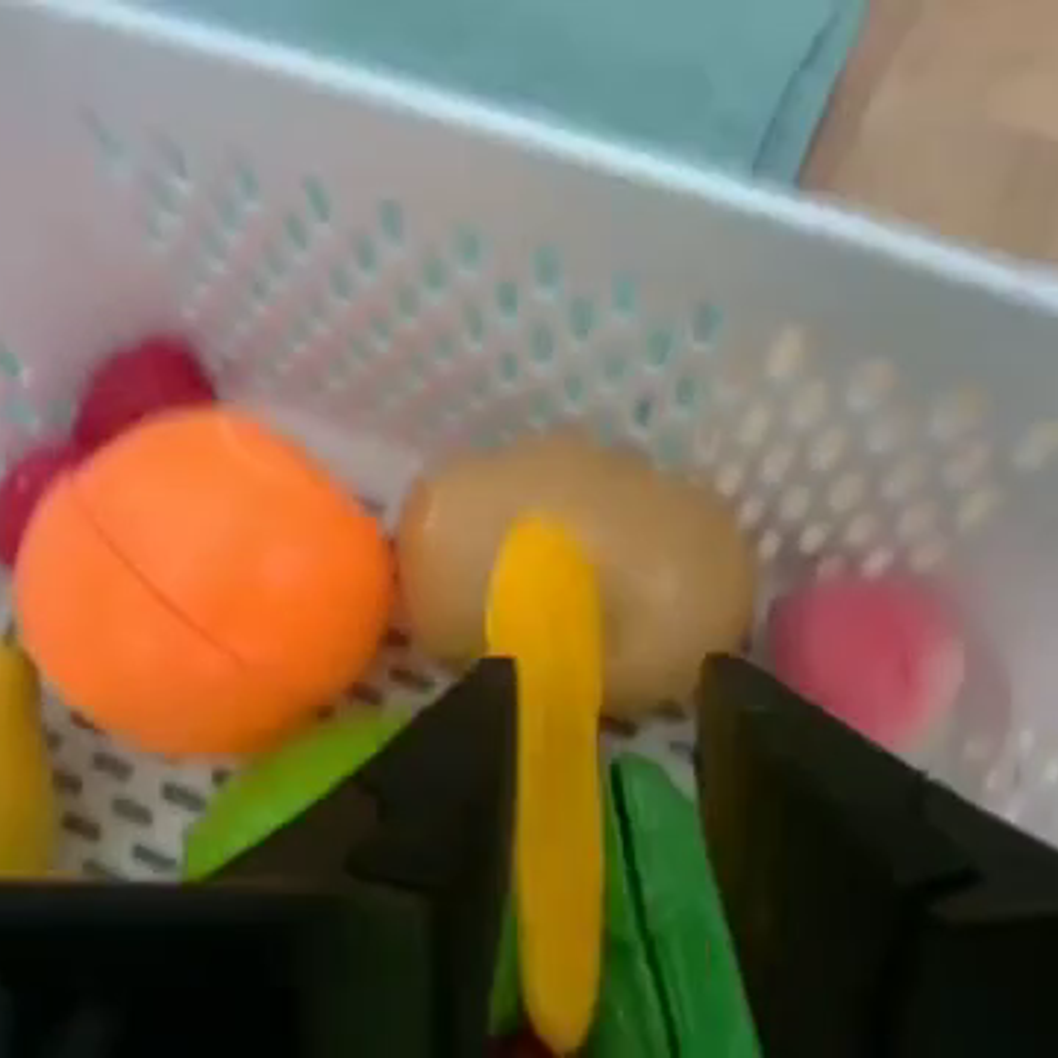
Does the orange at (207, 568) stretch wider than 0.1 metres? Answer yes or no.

No.

